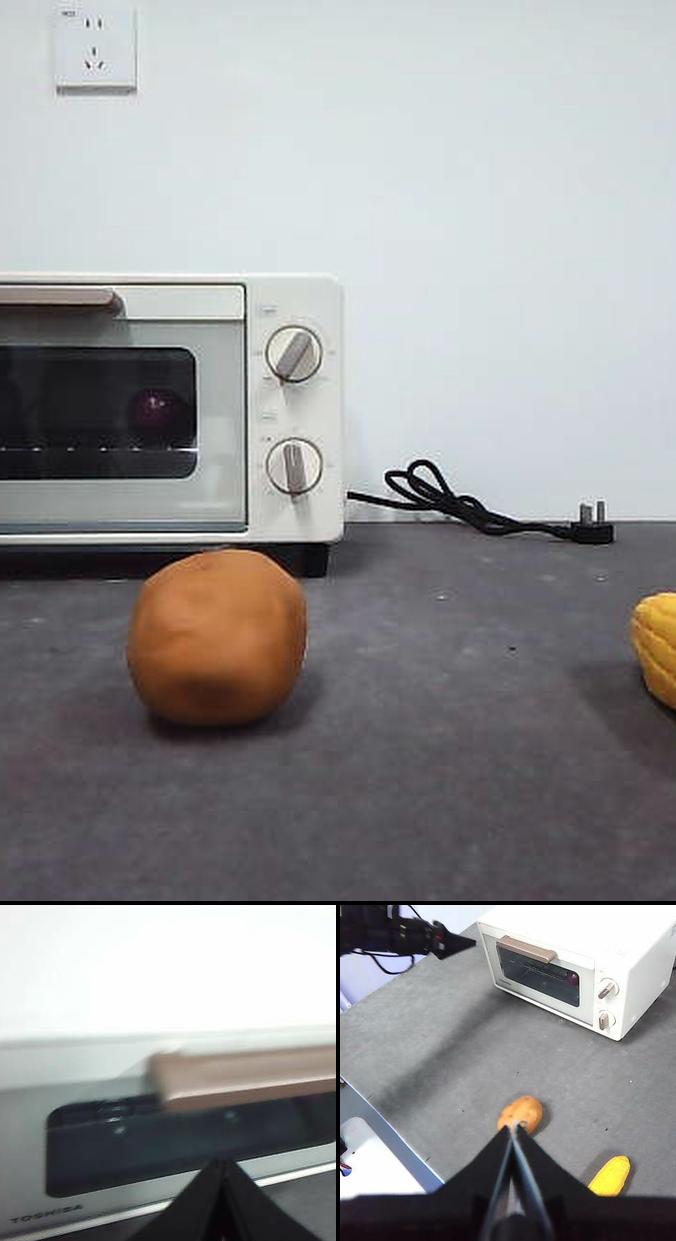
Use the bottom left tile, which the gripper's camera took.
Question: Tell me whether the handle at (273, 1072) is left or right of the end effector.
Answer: right

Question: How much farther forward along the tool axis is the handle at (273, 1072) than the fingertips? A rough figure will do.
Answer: about 9 cm

